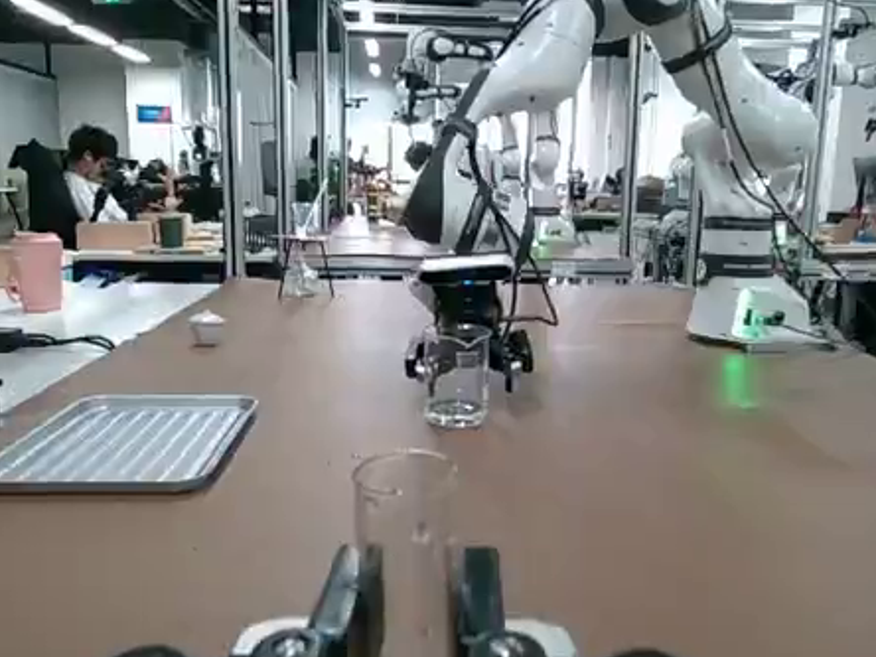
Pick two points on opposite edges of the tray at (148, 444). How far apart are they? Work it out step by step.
True span: about 20.3 cm
Edges: (10, 445), (237, 442)
Apparent span = sqrt((237 - 10)^2 + (445 - 442)^2) = 227 px
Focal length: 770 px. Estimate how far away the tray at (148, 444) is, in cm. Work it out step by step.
Distance = focal length * true span / apparent span = 770 * 20.3 / 227 = 68.9 cm
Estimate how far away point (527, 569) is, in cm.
51.9
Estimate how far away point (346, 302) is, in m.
1.59
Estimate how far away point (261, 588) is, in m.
0.49
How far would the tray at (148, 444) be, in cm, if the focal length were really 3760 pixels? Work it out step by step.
Distance = focal length * true span / apparent span = 3760 * 20.3 / 227 = 336.2 cm
